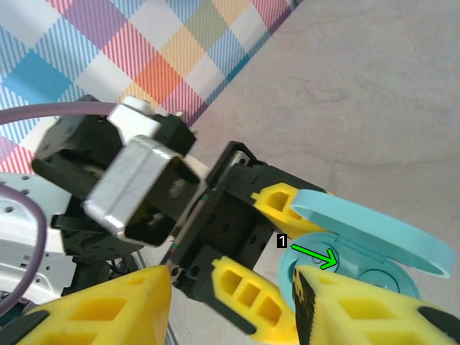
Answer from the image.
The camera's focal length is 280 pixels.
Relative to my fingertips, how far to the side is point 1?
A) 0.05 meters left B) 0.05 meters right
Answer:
B) 0.05 meters right
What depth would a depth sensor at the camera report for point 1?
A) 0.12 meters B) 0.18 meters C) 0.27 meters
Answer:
A) 0.12 meters
